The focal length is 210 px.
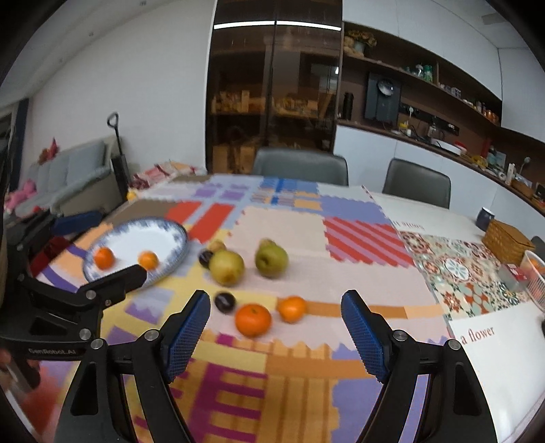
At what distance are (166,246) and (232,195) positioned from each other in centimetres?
28.0

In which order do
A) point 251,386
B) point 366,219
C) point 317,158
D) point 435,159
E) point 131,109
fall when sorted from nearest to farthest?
point 251,386, point 366,219, point 317,158, point 435,159, point 131,109

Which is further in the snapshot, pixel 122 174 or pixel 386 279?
pixel 122 174

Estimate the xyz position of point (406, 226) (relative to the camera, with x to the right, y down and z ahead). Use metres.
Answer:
(0.363, -0.025, 0.504)

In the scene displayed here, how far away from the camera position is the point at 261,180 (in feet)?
2.326

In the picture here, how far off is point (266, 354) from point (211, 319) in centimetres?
8.1

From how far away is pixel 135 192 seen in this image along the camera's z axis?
119.1cm

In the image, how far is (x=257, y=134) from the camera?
4.292 ft

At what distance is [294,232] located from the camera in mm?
428

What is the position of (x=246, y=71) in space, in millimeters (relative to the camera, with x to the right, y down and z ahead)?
(-190, -1069, 1055)

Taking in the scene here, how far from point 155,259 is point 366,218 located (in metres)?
0.484

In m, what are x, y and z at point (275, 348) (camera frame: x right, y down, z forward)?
(0.000, 0.126, 0.210)

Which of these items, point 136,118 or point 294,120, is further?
point 136,118

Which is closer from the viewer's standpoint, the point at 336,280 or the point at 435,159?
the point at 336,280

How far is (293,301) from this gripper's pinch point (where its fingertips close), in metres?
0.120

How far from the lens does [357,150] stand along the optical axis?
109.6cm

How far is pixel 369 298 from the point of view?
0.916ft

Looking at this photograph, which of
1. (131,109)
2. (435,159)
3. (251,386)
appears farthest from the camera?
(131,109)

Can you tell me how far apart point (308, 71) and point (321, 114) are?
0.317m

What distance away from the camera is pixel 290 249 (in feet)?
1.234

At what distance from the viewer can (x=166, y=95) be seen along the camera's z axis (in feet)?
4.398

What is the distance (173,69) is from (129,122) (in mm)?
689

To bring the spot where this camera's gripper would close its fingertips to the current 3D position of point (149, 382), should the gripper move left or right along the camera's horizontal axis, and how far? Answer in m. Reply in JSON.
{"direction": "left", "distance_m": 0.043}

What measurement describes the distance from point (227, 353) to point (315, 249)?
0.796ft

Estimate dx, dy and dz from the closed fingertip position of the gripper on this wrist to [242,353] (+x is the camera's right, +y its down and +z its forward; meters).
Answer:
(-0.037, 0.092, 0.072)

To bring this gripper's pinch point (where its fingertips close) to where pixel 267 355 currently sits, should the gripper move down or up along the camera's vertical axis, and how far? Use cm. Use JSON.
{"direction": "down", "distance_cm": 9.4}

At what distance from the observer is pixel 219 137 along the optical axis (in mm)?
1338
